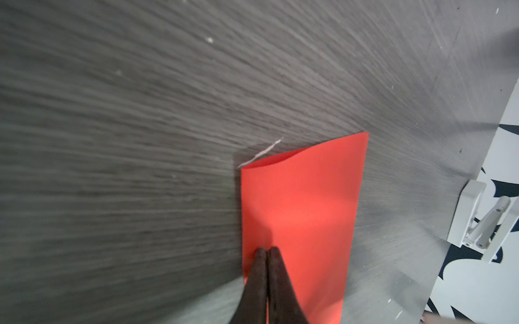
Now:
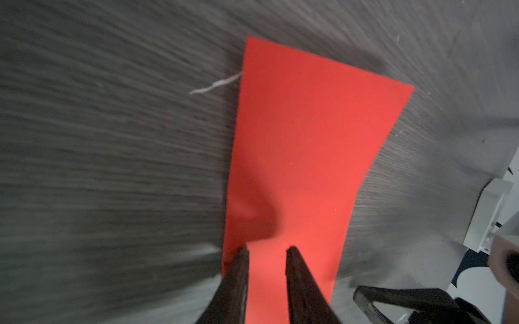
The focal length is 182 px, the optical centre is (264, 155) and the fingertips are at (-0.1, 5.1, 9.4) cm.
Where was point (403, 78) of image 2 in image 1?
[396, 117]
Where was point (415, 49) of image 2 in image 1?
[405, 92]
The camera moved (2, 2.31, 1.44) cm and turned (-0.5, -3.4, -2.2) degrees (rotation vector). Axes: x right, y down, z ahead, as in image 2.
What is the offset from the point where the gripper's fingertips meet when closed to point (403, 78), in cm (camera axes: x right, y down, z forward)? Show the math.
Match in image 1: (396, 117)
Lens distortion: small
Without the rotation = (396, 117) rotated by (0.5, 3.4, 2.2) degrees = (415, 119)
Parallax in y = 119 - 78 = 41 px
Pixels from centre = 119 - 155 = -36 px
Depth = (focal length * move down - pixels from centre * move ahead) / parallax = (182 * 2.31 - (-36) * 1.44) / 41 = (420.42 - (-51.84)) / 41 = 472.26 / 41 = 11.5 cm
Right of the camera ~ 8.8 cm
Down from the camera ~ -4.5 cm
From the fingertips = (right, down, depth) - fingertips = (8.8, -4.5, 11.5) - (-0.1, 5.1, 9.4) = (8.9, -9.6, 2.1) cm
Would closing now pinch that exact spot? no
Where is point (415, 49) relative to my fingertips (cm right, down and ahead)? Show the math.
Match in image 1: (405, 92)
Lens distortion: small
Without the rotation = (405, 92) rotated by (0.5, 3.4, 2.2) degrees = (426, 93)
Parallax in y = 93 - 49 = 44 px
Pixels from centre = 93 - 155 = -62 px
Depth = (focal length * move down - pixels from centre * move ahead) / parallax = (182 * 2.31 - (-62) * 1.44) / 44 = (420.42 - (-89.28)) / 44 = 509.7 / 44 = 11.6 cm
Right of the camera ~ 9.6 cm
Down from the camera ~ -6.4 cm
From the fingertips = (right, down, depth) - fingertips = (9.6, -6.4, 11.6) - (-0.1, 5.1, 9.4) = (9.7, -11.5, 2.2) cm
Would closing now pinch that exact spot? no
